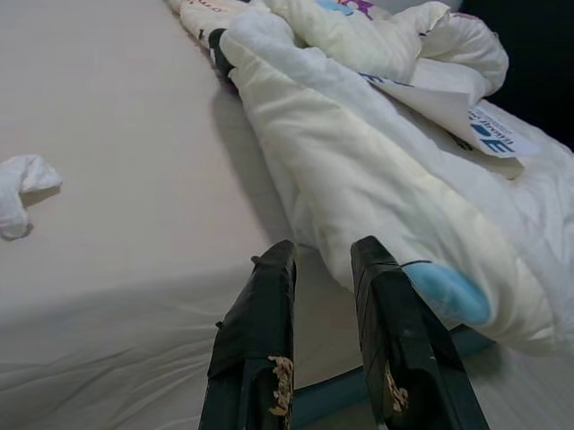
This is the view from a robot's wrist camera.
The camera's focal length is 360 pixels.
1. Which object lies further away from the lens, point (365, 61) or point (503, 298)?
Point (365, 61).
2. Determine whether point (24, 377) is located at a distance greater than 6 inches from the camera.
Yes.
3. What's the distance from my viewpoint to point (504, 292)? Roughly is fine.
Approximately 8 inches.
4. Give me the direct distance from point (365, 61) to point (504, 292). Roughly is fine.
Approximately 13 inches.
5. For the log: distance between point (503, 298) and point (24, 377)? Roughly is fine.
Approximately 12 inches.
6. What's the distance to point (41, 385) from the camera position? Roughly is fine.
Approximately 9 inches.
7. What's the distance from my viewpoint to point (343, 116)? Roughly is fine.
Approximately 9 inches.
8. what depth is point (546, 281) at
Roughly is fine.
Approximately 9 inches.
